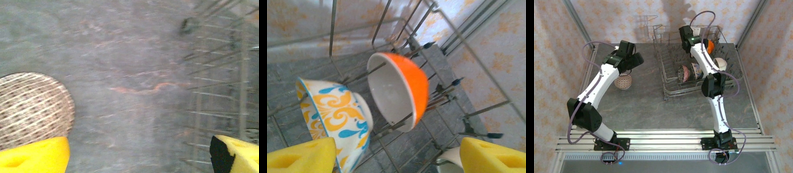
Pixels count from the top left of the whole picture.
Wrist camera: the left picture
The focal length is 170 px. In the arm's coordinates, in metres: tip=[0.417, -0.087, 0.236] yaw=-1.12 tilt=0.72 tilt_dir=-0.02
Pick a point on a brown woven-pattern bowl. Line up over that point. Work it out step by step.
Brown woven-pattern bowl: at (33, 107)
Where the gripper would land: (93, 123)
Gap right in the picture ≈ -0.097 m
Gap up in the picture ≈ 0.028 m
Picture right, in the arm's axes = (cos(yaw), sin(yaw)) = (cos(-1.12), sin(-1.12)) = (0.436, -0.900)
Picture up, in the arm's axes = (-sin(yaw), cos(yaw)) = (0.900, 0.436)
Move = gap right * picture right + gap up * picture up = -0.097 * (0.436, -0.900) + 0.028 * (0.900, 0.436) = (-0.017, 0.100) m
New position = tip + move = (0.417, -0.087) + (-0.017, 0.100) = (0.400, 0.013) m
Distance to move = sqrt((-0.017)^2 + 0.100^2) = 0.101 m
Lined up before moving (within 0.02 m)? 0.101 >= 0.02, so no
